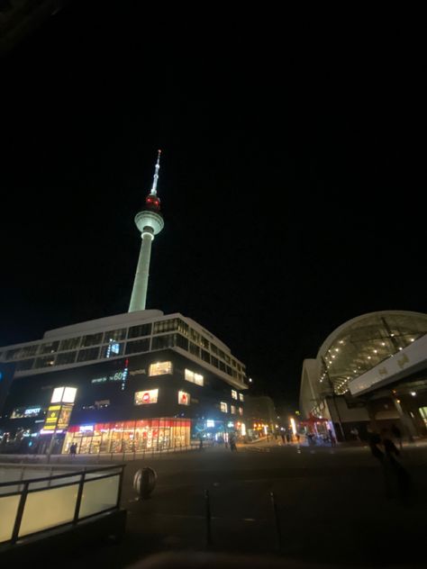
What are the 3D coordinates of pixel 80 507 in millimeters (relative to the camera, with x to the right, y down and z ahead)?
(-2774, 4655, 5188)

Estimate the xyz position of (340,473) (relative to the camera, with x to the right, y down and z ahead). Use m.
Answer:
(5.60, 8.35, 10.99)

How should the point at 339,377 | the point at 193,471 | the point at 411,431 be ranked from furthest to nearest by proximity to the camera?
the point at 339,377, the point at 411,431, the point at 193,471

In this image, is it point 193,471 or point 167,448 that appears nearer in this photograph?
point 193,471

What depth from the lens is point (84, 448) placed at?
38.4 m

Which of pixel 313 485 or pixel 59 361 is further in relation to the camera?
pixel 59 361

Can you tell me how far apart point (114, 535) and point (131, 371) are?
43.5 meters

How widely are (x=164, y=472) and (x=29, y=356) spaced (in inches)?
2603

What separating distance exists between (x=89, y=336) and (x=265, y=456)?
161 feet

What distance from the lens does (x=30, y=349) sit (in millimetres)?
64438

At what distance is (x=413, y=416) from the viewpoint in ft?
84.4

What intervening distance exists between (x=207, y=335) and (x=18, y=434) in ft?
146

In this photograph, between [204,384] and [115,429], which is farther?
[204,384]

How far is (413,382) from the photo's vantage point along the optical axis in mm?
20062

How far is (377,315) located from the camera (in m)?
36.9

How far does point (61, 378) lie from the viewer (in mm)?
53531

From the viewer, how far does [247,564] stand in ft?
13.3

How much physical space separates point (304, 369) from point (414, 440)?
4296 cm

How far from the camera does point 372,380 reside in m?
20.6

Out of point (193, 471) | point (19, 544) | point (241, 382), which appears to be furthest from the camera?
point (241, 382)

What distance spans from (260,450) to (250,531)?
24.0 meters

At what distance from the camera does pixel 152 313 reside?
55406 mm

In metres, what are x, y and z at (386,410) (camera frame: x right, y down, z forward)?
(18.65, 13.59, 26.86)
